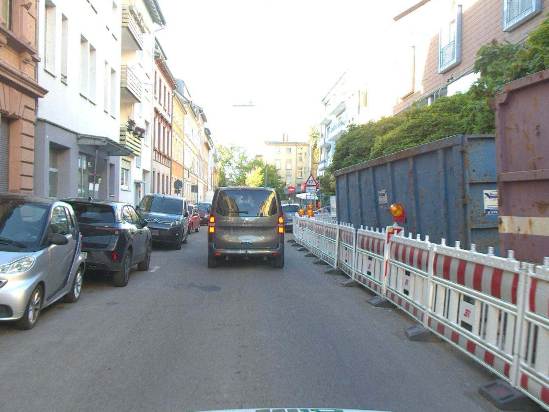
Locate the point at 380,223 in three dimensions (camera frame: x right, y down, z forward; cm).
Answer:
(197, 31, 1034)

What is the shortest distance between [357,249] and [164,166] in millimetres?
33545

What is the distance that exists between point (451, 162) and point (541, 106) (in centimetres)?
260

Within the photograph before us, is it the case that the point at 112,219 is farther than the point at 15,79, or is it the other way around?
the point at 15,79

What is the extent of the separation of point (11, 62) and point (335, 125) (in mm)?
52212

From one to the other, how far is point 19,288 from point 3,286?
16 cm

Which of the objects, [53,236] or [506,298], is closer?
[506,298]

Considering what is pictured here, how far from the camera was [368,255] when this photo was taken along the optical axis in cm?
1035

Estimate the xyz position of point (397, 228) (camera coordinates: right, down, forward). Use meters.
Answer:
(1.97, 0.34, 8.89)

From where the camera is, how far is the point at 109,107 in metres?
24.0

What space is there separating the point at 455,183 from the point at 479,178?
1.28 feet

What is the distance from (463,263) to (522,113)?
163 centimetres

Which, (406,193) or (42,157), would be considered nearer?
(406,193)

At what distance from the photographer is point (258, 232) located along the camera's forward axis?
12.5 m

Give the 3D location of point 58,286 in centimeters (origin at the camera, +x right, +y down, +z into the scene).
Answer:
(-302, 107, 771)

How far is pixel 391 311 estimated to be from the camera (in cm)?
817

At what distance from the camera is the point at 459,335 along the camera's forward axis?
5866 mm

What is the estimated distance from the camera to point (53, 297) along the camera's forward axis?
761 centimetres

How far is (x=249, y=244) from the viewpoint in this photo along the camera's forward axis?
41.1 ft

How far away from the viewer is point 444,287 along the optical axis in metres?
6.34

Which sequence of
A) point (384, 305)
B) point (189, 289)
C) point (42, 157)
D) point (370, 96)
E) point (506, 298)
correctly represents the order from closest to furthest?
1. point (506, 298)
2. point (384, 305)
3. point (189, 289)
4. point (42, 157)
5. point (370, 96)

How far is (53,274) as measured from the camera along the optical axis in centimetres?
741

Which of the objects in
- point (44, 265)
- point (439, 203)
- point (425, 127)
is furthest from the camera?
point (425, 127)
